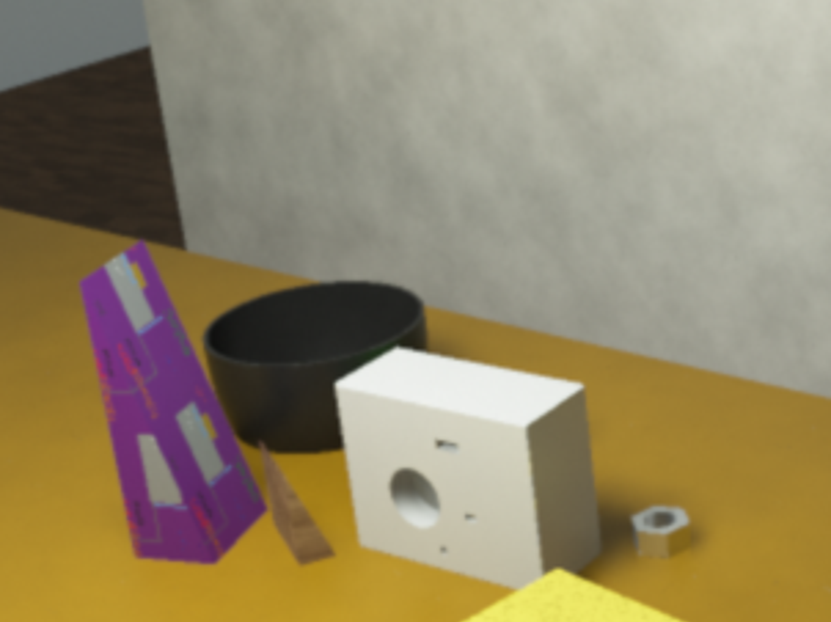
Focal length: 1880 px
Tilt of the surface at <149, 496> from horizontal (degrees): 90 deg
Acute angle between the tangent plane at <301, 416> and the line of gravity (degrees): 8 deg
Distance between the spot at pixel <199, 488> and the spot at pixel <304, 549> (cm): 6.4 cm
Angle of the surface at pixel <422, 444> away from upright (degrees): 0 deg
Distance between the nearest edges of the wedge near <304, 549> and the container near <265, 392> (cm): 6.9 cm
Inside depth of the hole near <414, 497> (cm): 1.7 cm
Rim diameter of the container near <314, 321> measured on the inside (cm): 12.3 cm
